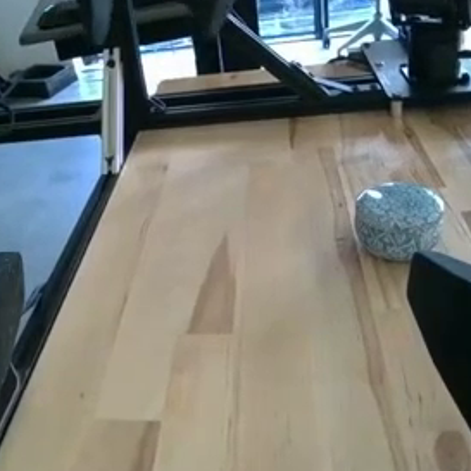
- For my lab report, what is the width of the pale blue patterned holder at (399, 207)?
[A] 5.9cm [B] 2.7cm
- A
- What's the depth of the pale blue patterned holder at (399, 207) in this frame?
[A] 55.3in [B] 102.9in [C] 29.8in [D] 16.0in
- D
